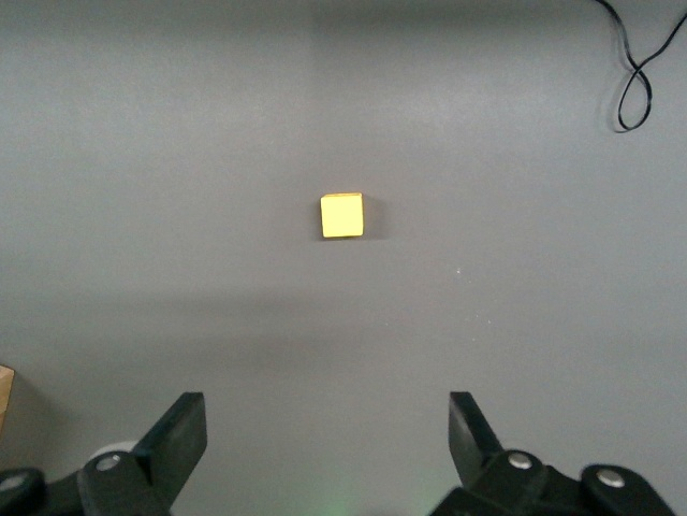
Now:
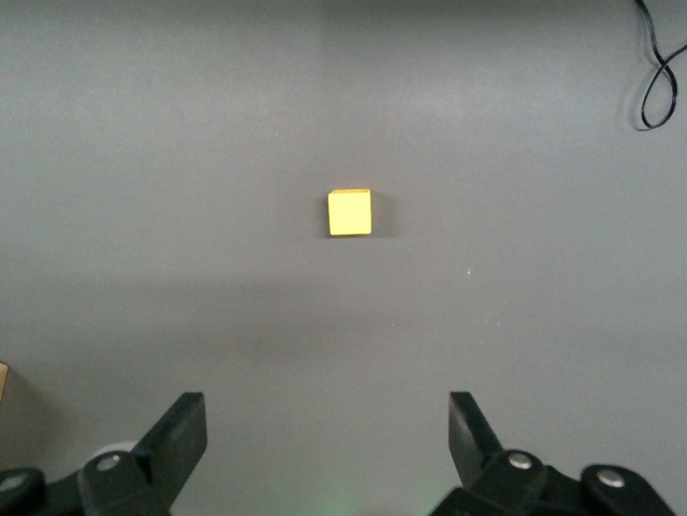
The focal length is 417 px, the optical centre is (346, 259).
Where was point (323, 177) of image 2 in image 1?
[316, 182]
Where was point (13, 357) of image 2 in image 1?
[19, 362]
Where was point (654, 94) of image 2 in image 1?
[629, 97]
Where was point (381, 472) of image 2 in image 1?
[378, 470]
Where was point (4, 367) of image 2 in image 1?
[11, 371]
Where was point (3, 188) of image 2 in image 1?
[10, 198]
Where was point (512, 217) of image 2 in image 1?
[499, 217]
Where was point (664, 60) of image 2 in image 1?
[638, 66]
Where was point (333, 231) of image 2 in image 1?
[326, 234]
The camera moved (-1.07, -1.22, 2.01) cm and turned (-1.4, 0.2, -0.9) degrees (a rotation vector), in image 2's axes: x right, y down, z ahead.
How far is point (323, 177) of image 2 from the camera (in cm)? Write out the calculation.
In image 1: (316, 182)
Lens distortion: small
Without the rotation = (316, 182) rotated by (1.4, -0.2, 0.9) degrees = (316, 171)
Disparity in x = 316 - 323 = -7 px, too small to triangulate
Depth by eye ≈ 54.0 cm
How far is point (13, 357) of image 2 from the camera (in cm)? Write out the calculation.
In image 1: (19, 362)
Lens distortion: small
Without the rotation = (19, 362) rotated by (1.4, -0.2, 0.9) degrees = (17, 346)
Disparity in y = 346 - 357 = -11 px
Pixels from centre = 346 - 259 = 87 px
Depth = (focal length · move down - pixels from centre · move ahead) / disparity = (417 · (-1.22) - 87 · 2.01) / (-11) = (-508.74 - 174.87) / (-11) = -683.61 / (-11) = 62.1 cm
